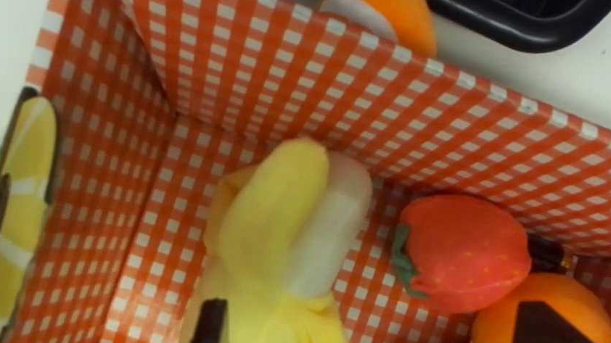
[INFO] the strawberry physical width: 53mm
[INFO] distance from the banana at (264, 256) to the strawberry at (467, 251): 83mm
